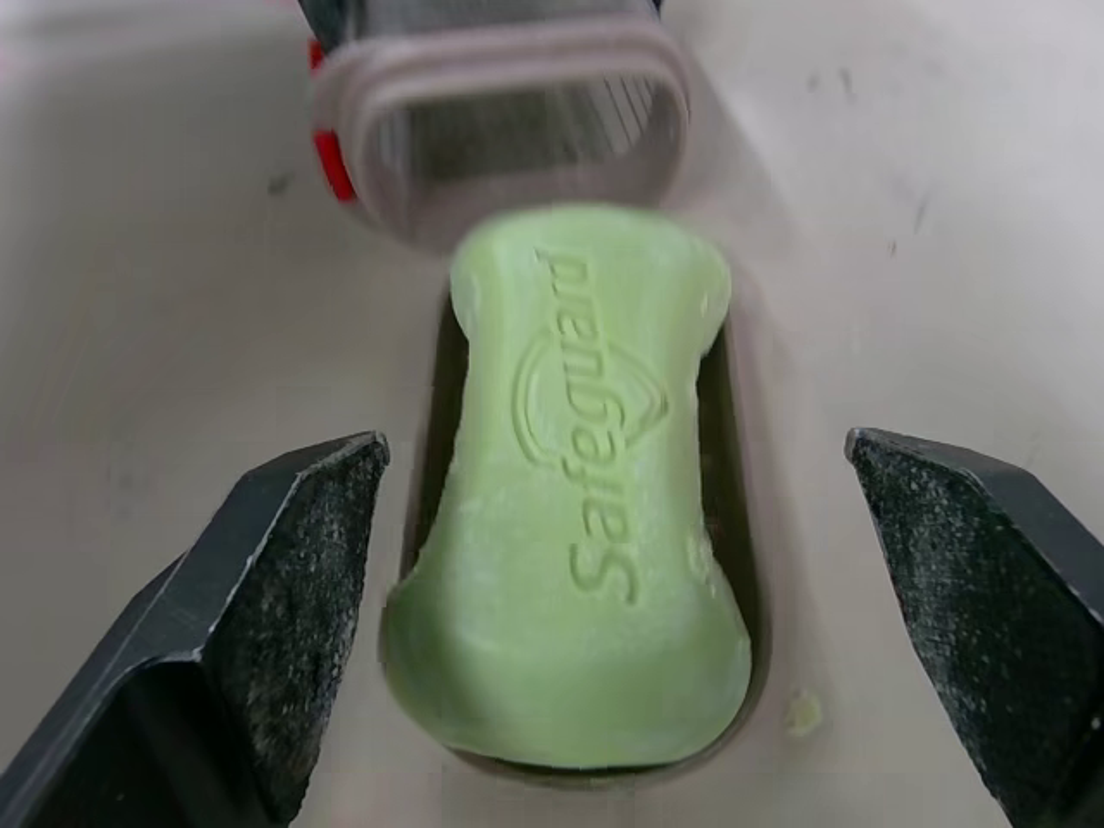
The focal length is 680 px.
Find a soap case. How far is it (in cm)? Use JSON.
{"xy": [480, 125], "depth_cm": 16.4}
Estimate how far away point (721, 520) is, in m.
0.116
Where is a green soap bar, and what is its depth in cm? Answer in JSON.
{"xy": [564, 630], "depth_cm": 8.0}
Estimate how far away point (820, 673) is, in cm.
10.2
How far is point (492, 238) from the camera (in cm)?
11.2
